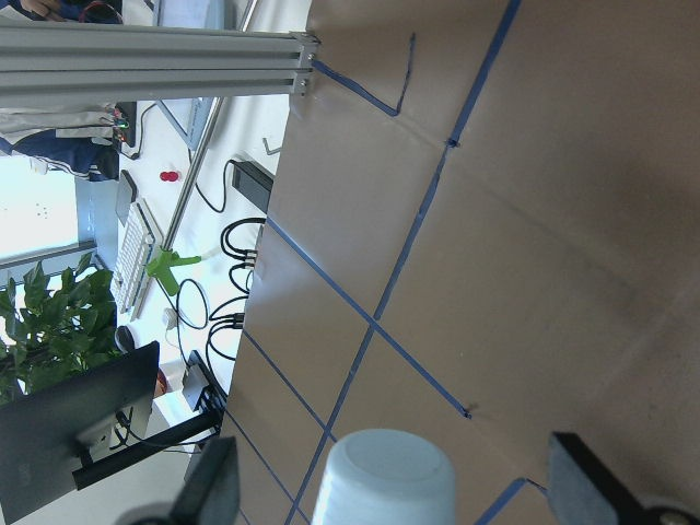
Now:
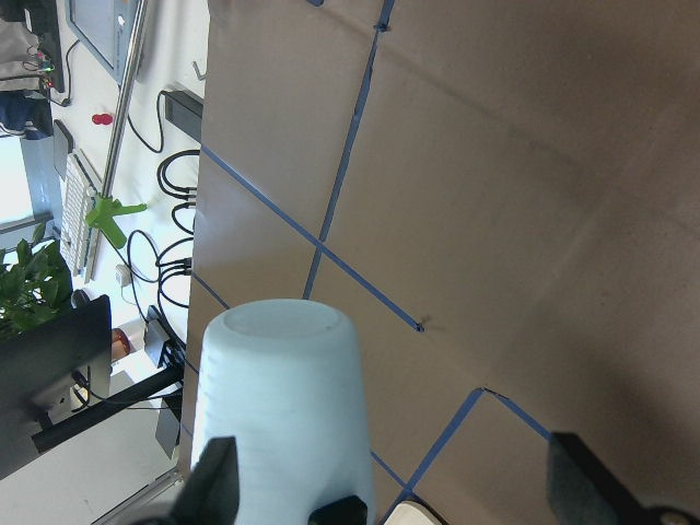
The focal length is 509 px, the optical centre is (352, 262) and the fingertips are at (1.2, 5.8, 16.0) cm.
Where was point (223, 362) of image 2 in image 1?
[345, 492]
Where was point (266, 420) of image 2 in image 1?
out of view
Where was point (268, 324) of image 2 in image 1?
[382, 464]
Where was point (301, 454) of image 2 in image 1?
out of view
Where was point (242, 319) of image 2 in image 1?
[359, 452]
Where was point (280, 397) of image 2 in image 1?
out of view
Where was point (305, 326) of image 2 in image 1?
[415, 467]
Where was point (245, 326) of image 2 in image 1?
[363, 461]
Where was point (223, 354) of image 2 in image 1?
[345, 485]
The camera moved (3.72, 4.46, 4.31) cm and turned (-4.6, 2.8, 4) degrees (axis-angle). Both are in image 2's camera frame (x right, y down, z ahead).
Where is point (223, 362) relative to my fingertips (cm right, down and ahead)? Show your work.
Match in image 1: (345, 492)
Lens distortion: small
Corrected for the turn = (345, 492) rotated by (4.6, -2.8, -4) degrees = (335, 445)
Shift in x = 335 - 223 = 112 px
Pixels from centre = 335 - 352 = -17 px
Depth = (focal length * move right - pixels from centre * move ahead) / shift = (509 * 3.72 - (-17) * 4.31) / 112 = (1893.48 - (-73.27)) / 112 = 1966.75 / 112 = 17.6 cm
Right of the camera = (x - centre x) * depth / focal length = (223 - 352) * 17.6 / 509 = -4.5 cm
Down from the camera = (y - centre y) * depth / focal length = (362 - 262) * 17.6 / 509 = 3.5 cm
From the fingertips = (right, down, depth) - fingertips = (-4.5, 3.5, 17.6) - (1.2, 5.8, 16.0) = (-5.7, -2.3, 1.6) cm
Would the fingertips close on that exact spot? no
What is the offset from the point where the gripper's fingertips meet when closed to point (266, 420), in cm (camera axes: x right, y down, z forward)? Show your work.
Match in image 1: out of view, so can't triangulate
Depth: about 17.3 cm
Right of the camera = (x - centre x) * depth / focal length = (266 - 352) * 17.3 / 509 = -2.9 cm
Down from the camera = (y - centre y) * depth / focal length = (420 - 262) * 17.3 / 509 = 5.4 cm
From the fingertips = (right, down, depth) - fingertips = (-2.9, 5.4, 17.3) - (1.2, 5.8, 16.0) = (-4.1, -0.4, 1.3) cm
Would the fingertips close on that exact spot? maybe
